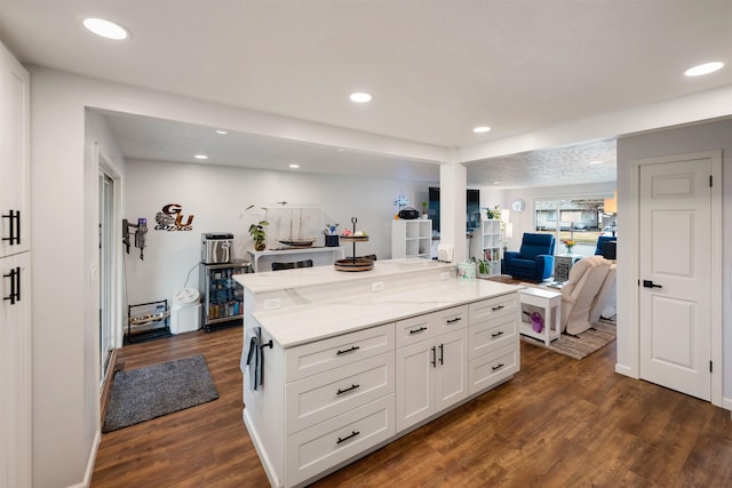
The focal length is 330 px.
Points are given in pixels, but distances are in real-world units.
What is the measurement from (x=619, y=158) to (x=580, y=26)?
7.62ft

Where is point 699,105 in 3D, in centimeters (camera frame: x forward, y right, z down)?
(211, 217, -90)

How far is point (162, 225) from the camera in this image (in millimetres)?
4457

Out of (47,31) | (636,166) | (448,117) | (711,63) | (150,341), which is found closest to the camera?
(47,31)

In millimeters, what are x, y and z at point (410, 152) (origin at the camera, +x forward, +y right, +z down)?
(3281, 444, -923)

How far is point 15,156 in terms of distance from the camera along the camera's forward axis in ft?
4.83

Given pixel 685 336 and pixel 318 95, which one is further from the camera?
pixel 685 336

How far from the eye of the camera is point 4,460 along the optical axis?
4.51 feet

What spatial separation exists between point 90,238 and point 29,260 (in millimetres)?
388

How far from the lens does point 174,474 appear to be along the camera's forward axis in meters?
1.93

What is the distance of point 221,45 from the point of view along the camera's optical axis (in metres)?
1.50

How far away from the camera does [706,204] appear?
2.62 metres

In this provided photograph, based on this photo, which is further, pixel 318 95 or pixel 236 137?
pixel 236 137

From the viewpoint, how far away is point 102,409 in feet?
8.39

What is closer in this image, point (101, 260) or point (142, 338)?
point (101, 260)

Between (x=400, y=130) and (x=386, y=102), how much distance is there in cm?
70

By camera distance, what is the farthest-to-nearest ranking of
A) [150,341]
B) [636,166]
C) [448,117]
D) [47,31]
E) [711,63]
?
[150,341], [636,166], [448,117], [711,63], [47,31]

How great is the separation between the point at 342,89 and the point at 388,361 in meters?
1.73

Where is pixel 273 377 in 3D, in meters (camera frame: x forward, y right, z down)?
(1.82, -0.52, 0.75)

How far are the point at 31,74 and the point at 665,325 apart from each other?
481 centimetres

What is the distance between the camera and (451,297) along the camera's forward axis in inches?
103

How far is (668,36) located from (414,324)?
6.36 ft

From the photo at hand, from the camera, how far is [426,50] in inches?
61.1
